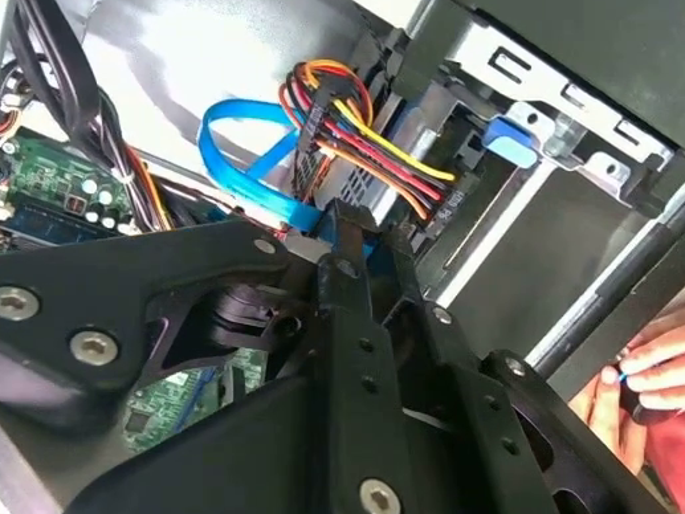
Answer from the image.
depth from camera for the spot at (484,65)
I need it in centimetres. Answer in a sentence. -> It's 14 cm away.
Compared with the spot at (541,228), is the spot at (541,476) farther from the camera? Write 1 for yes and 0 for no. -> 0
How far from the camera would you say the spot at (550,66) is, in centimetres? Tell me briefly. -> Close to 14 cm.
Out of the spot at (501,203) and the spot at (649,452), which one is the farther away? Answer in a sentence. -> The spot at (649,452), it's more distant.
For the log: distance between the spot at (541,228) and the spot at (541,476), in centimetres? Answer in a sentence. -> I'd say 19 cm.
